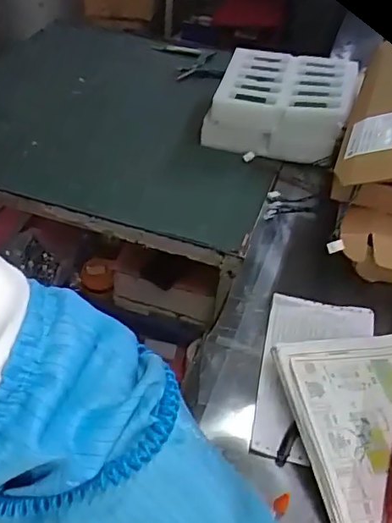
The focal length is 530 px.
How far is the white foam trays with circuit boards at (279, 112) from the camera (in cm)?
109.5
